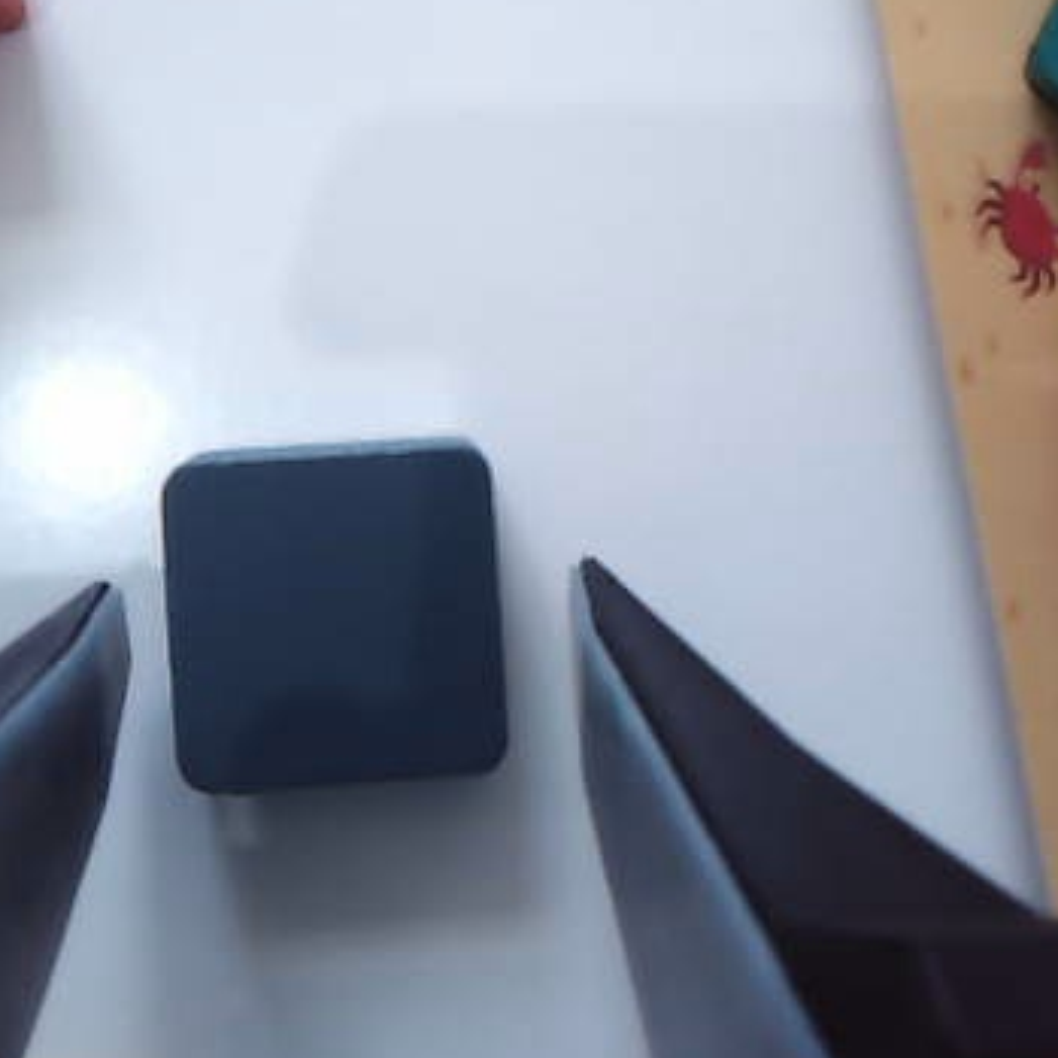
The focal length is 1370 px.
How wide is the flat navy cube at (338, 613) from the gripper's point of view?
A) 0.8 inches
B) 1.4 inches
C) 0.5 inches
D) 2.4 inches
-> B
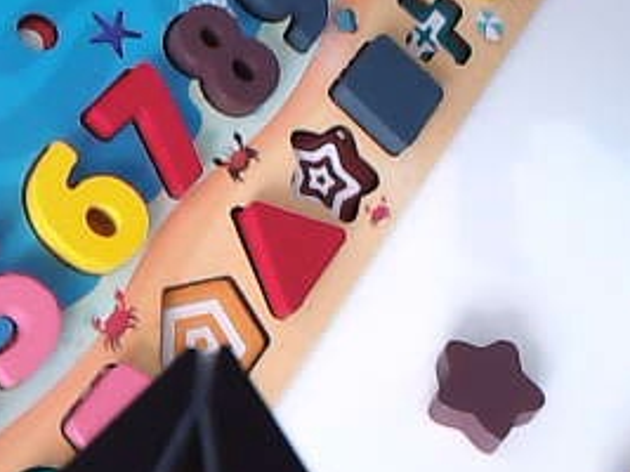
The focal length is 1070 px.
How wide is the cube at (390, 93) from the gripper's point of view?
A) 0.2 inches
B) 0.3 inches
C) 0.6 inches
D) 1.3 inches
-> D
